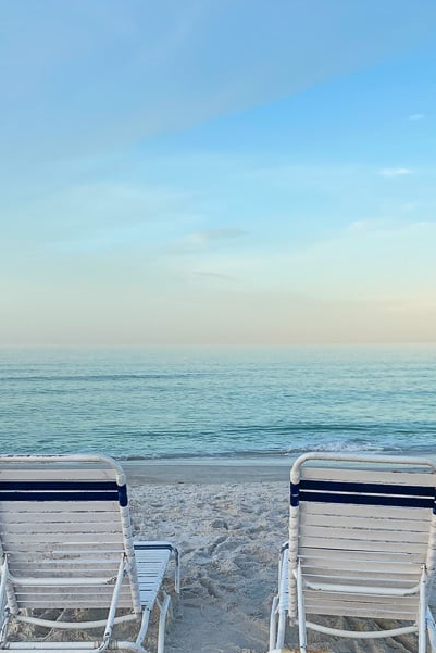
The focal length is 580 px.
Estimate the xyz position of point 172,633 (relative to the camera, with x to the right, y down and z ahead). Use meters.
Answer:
(-0.32, 2.17, 3.81)

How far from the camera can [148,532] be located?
21.5 ft

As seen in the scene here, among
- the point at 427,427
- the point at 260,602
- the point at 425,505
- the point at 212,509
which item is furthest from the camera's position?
the point at 427,427

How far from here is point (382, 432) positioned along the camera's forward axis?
1982 centimetres

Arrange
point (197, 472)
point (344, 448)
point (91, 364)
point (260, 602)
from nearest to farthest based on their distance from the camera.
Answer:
point (260, 602), point (197, 472), point (344, 448), point (91, 364)

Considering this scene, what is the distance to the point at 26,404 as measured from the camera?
2648 centimetres

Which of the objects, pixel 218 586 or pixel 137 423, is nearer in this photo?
pixel 218 586

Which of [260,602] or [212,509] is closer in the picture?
[260,602]

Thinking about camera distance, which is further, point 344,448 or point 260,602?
point 344,448

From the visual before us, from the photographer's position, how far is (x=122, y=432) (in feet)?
65.4

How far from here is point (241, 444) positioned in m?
17.3

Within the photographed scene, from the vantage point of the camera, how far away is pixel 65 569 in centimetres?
327

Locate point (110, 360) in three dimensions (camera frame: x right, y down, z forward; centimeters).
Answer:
(-1045, 354, 5592)

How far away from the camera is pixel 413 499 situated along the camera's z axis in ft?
9.62

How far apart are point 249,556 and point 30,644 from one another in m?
2.87

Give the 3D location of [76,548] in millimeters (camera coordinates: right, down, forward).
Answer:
(-824, 1299, 3213)

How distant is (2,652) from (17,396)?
2800 cm

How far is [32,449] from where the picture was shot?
671 inches

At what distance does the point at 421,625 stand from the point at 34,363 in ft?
161

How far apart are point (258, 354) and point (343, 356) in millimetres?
9974

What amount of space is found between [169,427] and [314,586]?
17.9 metres

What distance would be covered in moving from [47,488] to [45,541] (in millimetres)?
383

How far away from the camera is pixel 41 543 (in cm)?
321
